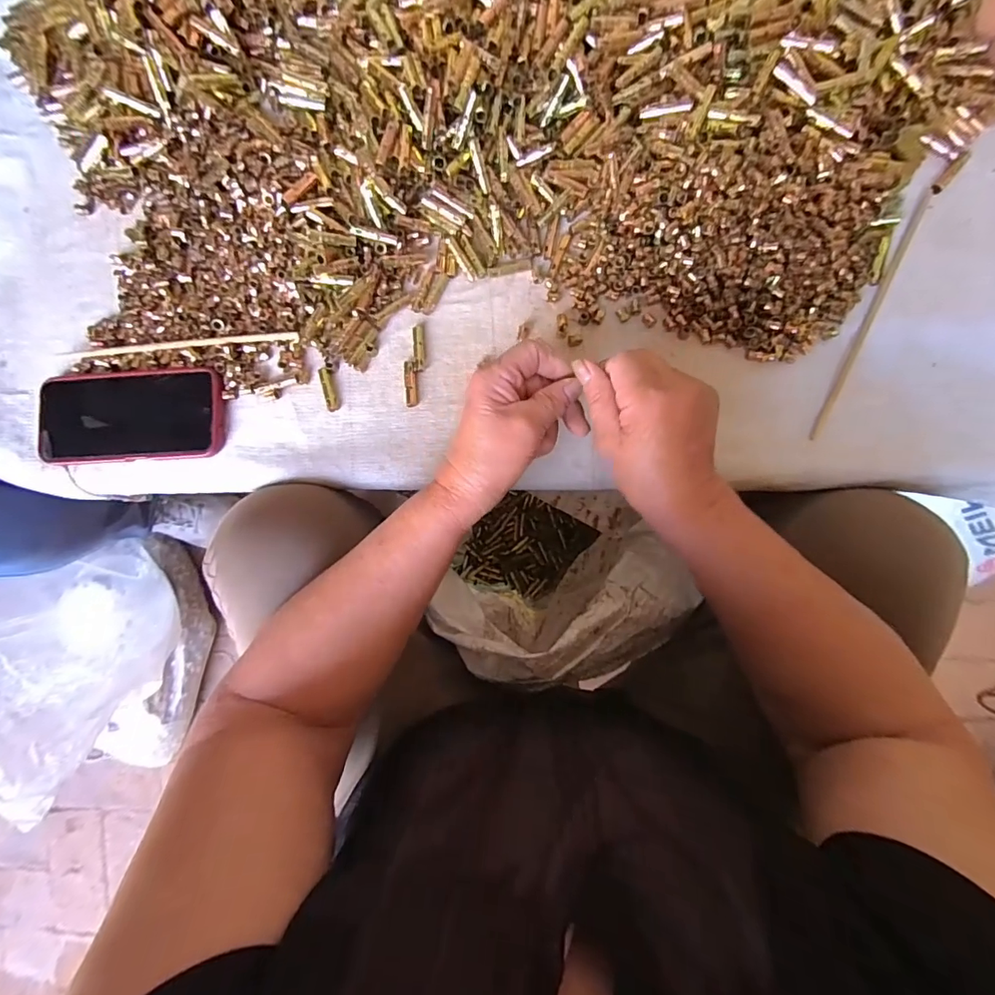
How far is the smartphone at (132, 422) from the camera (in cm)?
43.0
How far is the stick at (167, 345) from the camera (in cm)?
43.1
